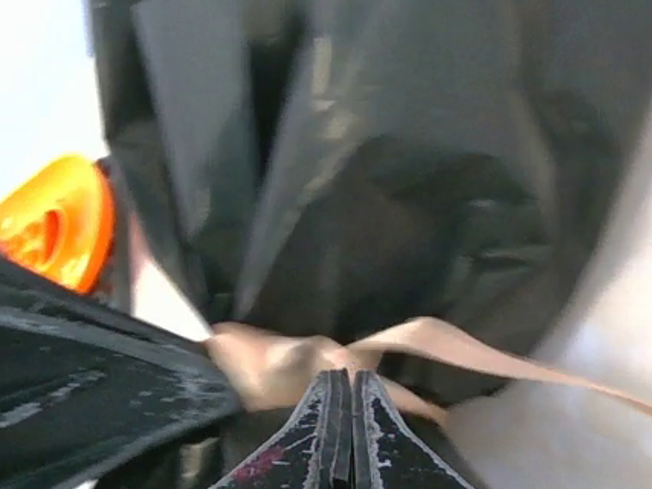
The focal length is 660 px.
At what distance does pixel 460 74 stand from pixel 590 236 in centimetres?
6.6

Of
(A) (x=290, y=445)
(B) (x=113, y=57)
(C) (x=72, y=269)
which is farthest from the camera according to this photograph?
(C) (x=72, y=269)

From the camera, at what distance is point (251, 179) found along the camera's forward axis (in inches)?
7.12

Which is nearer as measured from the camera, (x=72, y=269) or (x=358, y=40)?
(x=358, y=40)

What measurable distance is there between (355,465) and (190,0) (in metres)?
0.139

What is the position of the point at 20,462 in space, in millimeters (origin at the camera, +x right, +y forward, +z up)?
(-72, 156, -51)

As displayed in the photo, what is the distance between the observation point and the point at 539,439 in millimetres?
186

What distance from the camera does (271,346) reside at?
0.163 metres

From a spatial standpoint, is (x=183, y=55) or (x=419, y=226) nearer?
(x=419, y=226)

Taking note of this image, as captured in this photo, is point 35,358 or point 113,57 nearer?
point 35,358

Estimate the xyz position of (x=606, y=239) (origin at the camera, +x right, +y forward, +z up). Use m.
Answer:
(0.084, 0.192, 0.002)

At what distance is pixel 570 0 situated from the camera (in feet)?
0.554

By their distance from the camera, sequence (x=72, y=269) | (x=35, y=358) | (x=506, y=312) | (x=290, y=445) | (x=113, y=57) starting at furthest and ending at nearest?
1. (x=72, y=269)
2. (x=113, y=57)
3. (x=506, y=312)
4. (x=35, y=358)
5. (x=290, y=445)

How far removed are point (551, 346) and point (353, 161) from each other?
0.289ft

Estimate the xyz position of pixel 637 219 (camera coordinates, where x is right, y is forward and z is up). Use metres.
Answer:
(0.091, 0.188, 0.007)

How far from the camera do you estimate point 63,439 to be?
0.519ft

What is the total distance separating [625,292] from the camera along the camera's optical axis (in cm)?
18.4

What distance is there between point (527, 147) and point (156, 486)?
0.443ft

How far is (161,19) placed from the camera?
0.630 ft

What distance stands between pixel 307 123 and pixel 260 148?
2.5 cm

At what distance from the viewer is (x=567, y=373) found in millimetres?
185

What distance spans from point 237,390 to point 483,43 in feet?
0.340

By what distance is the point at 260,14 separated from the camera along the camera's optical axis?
177 mm
